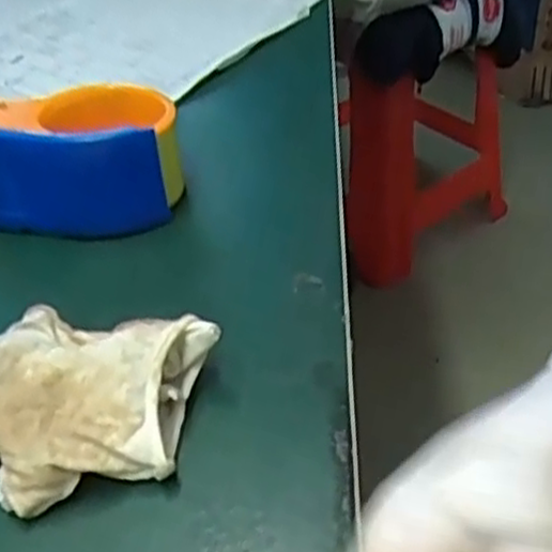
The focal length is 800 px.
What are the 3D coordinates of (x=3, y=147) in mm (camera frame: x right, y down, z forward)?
(-144, -68, 441)

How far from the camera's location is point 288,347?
372 millimetres

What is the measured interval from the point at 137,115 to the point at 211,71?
0.481 ft

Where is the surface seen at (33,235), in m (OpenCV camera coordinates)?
(-0.137, -0.022, 0.464)

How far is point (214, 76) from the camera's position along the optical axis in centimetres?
62.0

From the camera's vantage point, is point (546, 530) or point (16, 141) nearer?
point (546, 530)

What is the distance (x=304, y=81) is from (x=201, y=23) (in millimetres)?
134

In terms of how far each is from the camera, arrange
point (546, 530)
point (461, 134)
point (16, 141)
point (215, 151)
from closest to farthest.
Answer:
point (546, 530), point (16, 141), point (215, 151), point (461, 134)

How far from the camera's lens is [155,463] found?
0.313m

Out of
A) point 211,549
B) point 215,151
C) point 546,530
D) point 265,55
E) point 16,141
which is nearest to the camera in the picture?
point 546,530

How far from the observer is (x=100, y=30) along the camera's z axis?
2.200 feet

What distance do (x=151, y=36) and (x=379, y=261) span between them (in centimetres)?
122.8

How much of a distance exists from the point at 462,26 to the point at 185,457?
120.1 cm

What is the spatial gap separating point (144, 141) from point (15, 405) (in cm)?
16.8

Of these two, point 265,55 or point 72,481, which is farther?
point 265,55

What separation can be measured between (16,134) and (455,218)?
4.655 ft

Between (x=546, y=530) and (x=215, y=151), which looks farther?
(x=215, y=151)

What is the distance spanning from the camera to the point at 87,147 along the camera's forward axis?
437mm

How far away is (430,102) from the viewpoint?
5.940 feet

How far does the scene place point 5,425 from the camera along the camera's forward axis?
319 millimetres

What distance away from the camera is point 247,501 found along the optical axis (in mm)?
311

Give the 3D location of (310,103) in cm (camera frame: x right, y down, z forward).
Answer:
(2.5, -11.9, 56.5)

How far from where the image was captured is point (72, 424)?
318mm
